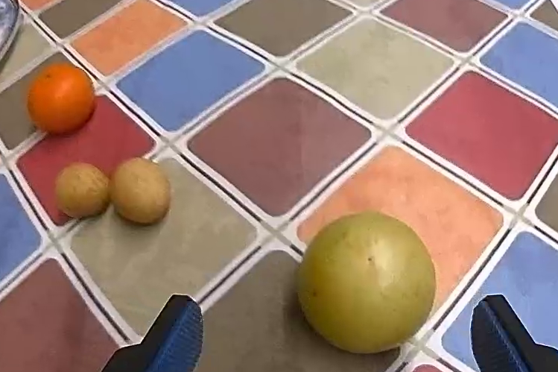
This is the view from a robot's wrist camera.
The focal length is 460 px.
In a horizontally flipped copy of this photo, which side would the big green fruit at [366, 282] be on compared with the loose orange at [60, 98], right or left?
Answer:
left
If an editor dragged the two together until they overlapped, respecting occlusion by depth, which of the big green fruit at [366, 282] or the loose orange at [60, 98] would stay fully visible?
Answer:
the big green fruit
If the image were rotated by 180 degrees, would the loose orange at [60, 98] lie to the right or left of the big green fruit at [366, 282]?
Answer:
right
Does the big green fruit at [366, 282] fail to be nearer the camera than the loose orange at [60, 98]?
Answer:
no
